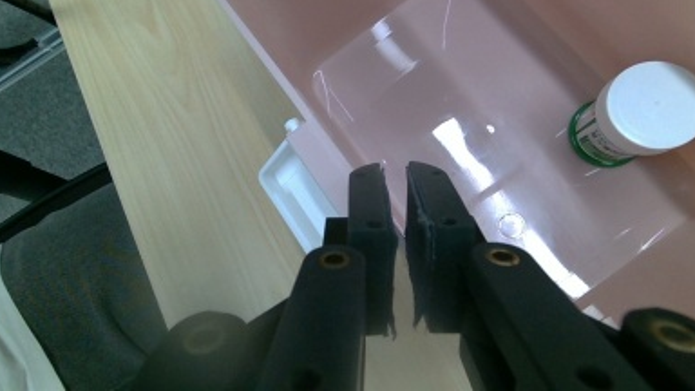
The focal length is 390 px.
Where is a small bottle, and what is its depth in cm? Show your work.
Location: (647, 114)
Opposite edges: (623, 71), (651, 155)
Size in pixels = sqrt((651 - 623)^2 + (155 - 71)^2) = 89 px
Physical size ≈ 4.0 cm
Depth = focal length * physical size / size in pixels = 390 * 4.0 / 89 = 17.5 cm
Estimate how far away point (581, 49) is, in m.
0.232
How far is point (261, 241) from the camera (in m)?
0.249
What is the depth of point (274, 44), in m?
0.208
